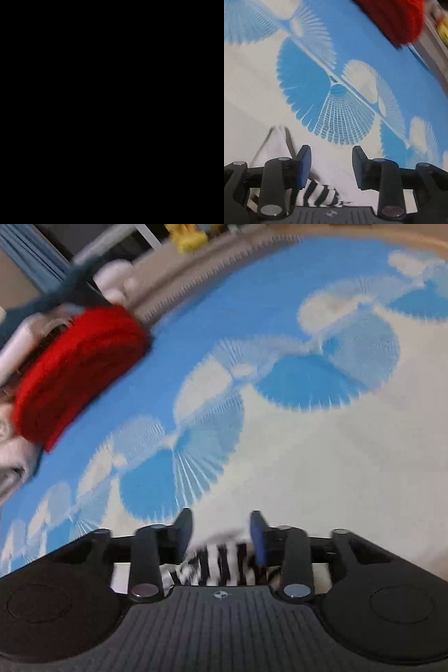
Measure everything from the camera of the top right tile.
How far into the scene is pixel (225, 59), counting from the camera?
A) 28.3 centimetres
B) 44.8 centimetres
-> A)
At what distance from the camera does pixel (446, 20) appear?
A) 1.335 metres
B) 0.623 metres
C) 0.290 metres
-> A)
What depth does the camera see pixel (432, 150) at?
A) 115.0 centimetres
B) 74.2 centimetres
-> B)
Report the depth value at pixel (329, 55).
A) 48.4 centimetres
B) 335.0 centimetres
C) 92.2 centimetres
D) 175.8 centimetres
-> A)
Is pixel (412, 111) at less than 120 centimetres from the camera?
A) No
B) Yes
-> B)
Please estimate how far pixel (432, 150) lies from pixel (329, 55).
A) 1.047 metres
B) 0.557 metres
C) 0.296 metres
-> B)
